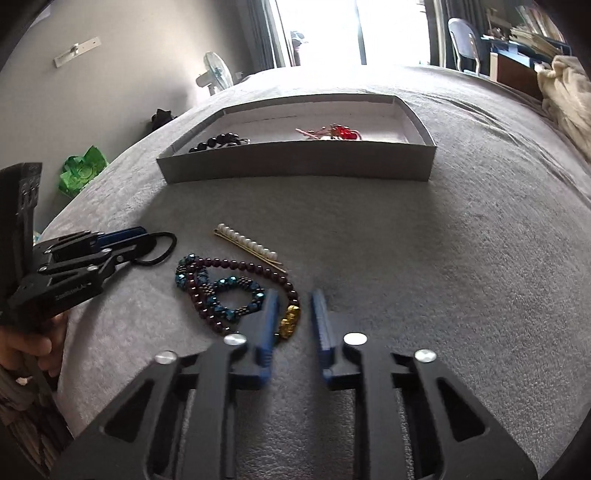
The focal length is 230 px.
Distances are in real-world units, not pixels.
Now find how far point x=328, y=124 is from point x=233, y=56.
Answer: About 243.9 cm, straight-line.
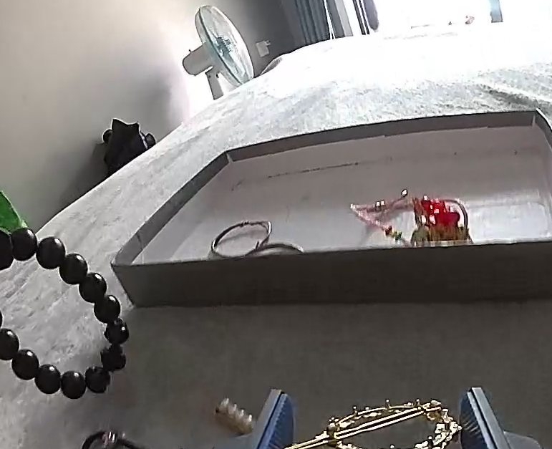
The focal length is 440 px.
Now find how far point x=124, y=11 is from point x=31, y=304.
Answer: About 172.7 cm, straight-line.
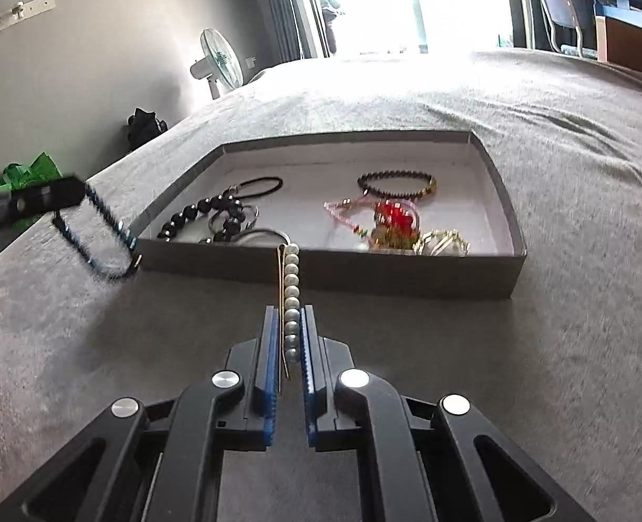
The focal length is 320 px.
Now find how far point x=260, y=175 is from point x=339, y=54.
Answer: About 284.2 cm, straight-line.
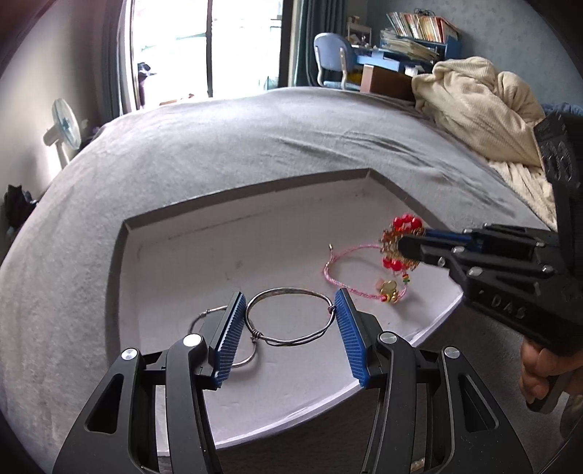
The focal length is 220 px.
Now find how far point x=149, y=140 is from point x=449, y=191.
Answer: About 62.9 cm, straight-line.
